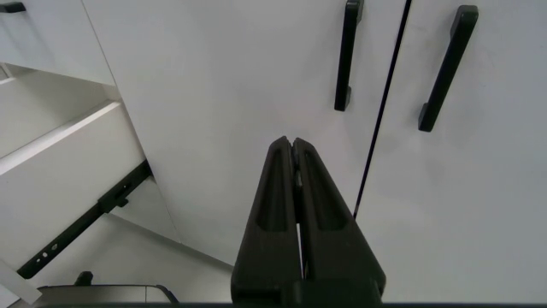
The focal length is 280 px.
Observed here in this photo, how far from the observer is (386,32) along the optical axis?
0.764 feet

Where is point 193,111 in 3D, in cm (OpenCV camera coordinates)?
(-10.8, -6.2, 39.6)

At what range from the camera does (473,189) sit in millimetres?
286

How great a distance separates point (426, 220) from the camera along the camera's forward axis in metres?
0.335

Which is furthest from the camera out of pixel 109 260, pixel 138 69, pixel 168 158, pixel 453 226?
pixel 109 260

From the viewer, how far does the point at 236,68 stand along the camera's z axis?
0.320 m

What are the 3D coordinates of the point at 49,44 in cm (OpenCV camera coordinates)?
(-35.6, -18.1, 44.9)

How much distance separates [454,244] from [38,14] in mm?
664

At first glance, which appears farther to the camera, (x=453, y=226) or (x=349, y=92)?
(x=453, y=226)

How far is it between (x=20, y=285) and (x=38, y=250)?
0.049 meters

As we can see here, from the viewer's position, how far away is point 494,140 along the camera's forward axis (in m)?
0.249

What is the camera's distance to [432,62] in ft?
0.763

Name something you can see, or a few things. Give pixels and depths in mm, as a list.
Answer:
- white cabinet doors [239,94]: 341 mm

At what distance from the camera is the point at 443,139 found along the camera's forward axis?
26.9cm

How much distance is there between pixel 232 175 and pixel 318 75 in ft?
0.746

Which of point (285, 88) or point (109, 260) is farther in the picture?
point (109, 260)

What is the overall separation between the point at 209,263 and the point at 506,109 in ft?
2.377

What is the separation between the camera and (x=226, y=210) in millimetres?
516
